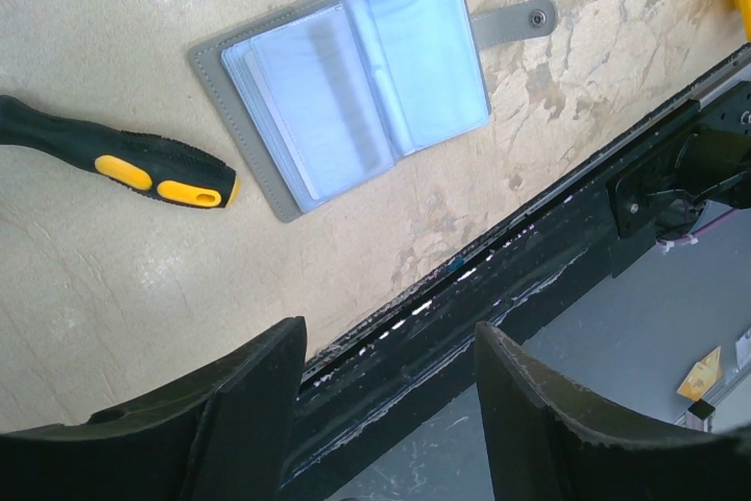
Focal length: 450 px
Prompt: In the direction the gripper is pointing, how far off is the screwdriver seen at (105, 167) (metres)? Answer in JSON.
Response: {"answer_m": 0.081}

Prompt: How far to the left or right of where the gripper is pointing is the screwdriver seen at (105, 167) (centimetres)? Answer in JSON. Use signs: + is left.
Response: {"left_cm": 12.9}

